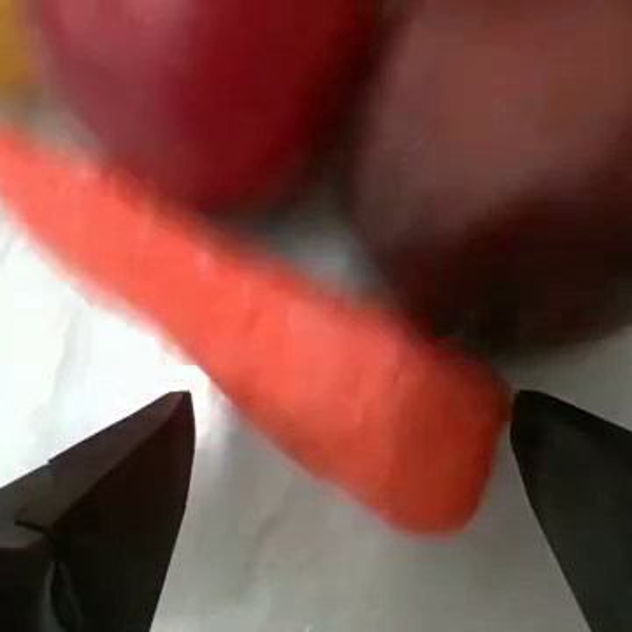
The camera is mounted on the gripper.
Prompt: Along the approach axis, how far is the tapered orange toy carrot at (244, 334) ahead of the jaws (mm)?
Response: Approx. 5 mm.

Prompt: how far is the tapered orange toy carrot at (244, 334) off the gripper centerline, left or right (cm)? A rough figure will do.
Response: Roughly 2 cm left.

